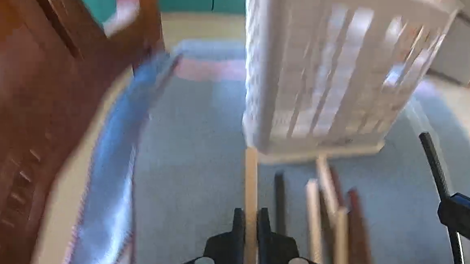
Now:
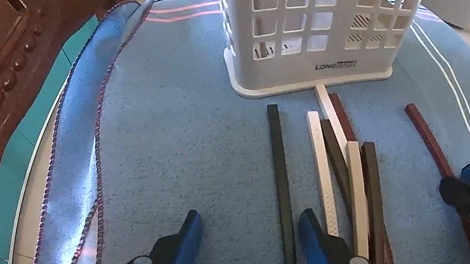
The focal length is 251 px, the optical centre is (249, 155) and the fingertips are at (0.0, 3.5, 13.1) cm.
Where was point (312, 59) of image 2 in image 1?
[317, 137]
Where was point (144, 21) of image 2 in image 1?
[174, 75]
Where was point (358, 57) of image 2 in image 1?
[355, 136]
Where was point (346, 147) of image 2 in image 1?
[336, 214]
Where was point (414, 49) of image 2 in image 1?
[406, 123]
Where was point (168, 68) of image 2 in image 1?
[194, 126]
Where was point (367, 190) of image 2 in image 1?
[349, 249]
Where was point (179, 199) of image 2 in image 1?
[198, 240]
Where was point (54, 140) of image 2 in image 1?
[90, 175]
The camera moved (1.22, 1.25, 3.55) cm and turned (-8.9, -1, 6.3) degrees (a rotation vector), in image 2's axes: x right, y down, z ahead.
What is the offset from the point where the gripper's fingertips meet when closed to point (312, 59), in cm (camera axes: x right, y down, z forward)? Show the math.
Same point in image 1: (317, 137)
Lens distortion: too large to triangulate
Depth by eye ~ 15.1 cm
Right of the camera ~ 4.1 cm
Down from the camera ~ -6.2 cm
From the fingertips = (right, down, depth) - fingertips = (4.1, -6.2, 15.1) - (0.0, 3.5, 13.1) = (4.1, -9.7, 2.0) cm
Is that point where the fingertips would close? no
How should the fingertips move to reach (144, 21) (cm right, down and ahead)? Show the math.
Same point in image 1: (174, 75)
Lens distortion: too large to triangulate
Depth by eye ~ 19.6 cm
Right of the camera ~ -9.9 cm
Down from the camera ~ -12.6 cm
From the fingertips = (right, down, depth) - fingertips = (-9.9, -12.6, 19.6) - (0.0, 3.5, 13.1) = (-9.9, -16.1, 6.5) cm
Is that point where the fingertips would close? no
